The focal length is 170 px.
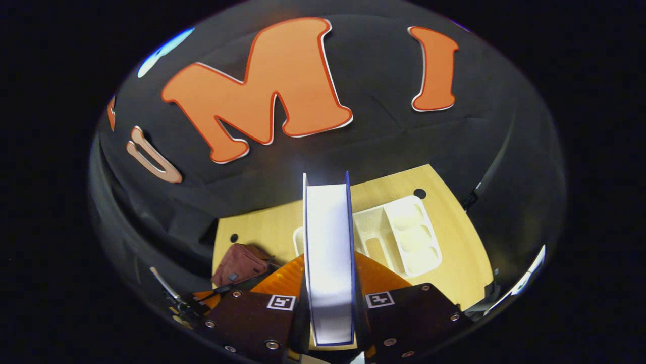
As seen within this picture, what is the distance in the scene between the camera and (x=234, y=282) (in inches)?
16.18

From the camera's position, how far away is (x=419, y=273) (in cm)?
28.1

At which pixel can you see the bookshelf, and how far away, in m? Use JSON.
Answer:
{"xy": [404, 235], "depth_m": 0.350}

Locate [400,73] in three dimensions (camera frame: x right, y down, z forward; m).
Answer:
(0.152, -0.250, 0.212)

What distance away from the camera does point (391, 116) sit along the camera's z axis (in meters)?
0.318

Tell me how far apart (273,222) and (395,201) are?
504 millimetres

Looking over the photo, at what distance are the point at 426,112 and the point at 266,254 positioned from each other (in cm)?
75.3

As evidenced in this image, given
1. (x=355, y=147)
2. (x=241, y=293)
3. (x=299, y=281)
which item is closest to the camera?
(x=241, y=293)

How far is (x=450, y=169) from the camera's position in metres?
0.615

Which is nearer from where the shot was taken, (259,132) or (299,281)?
(299,281)

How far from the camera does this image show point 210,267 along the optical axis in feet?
1.972

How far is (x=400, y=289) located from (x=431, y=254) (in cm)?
35.9

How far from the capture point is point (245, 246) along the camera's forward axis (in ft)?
1.610

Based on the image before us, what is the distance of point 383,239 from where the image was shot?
0.482 m

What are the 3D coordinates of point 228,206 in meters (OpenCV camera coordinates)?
(-0.387, 0.092, 0.581)

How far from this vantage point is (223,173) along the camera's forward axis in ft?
1.318

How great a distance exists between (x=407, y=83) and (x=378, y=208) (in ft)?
1.106

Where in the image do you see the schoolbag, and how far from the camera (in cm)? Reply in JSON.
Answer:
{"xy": [239, 264], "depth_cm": 45.6}

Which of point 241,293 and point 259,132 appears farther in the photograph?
point 259,132
